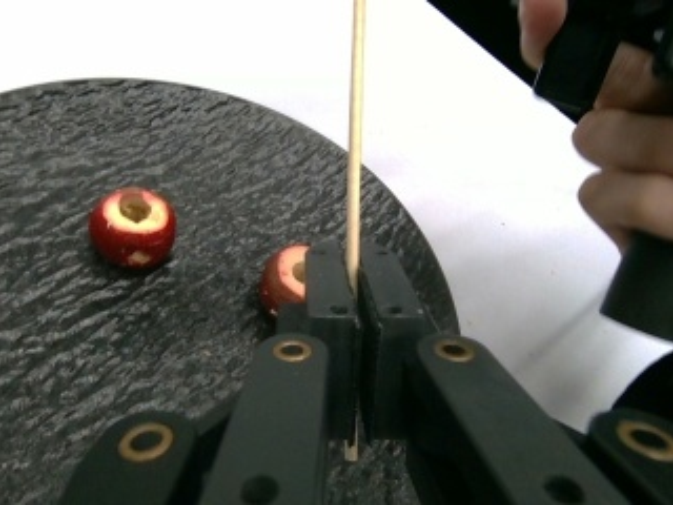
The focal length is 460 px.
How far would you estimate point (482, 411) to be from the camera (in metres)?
0.059

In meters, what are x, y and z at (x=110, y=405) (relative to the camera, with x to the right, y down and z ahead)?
(-0.065, 0.044, 0.125)

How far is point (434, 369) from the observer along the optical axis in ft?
0.219

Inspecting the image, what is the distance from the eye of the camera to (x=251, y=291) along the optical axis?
0.562ft

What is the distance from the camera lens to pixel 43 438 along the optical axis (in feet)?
0.366

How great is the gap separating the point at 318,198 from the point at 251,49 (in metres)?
0.155

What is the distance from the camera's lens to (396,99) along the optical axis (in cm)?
33.5

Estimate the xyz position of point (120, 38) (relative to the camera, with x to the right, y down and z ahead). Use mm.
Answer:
(-126, -125, 255)

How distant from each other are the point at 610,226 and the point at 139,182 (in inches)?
6.59

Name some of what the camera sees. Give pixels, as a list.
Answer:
- skewer (354, 137)

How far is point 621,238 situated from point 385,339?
0.345 ft

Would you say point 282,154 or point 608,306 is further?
point 282,154

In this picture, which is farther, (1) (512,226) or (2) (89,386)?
(1) (512,226)

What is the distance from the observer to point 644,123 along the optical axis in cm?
13.2

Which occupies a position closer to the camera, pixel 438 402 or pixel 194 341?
pixel 438 402

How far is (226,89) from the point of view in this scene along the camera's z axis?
0.859ft

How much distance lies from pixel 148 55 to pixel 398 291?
0.793ft

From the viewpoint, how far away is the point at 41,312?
0.133 meters
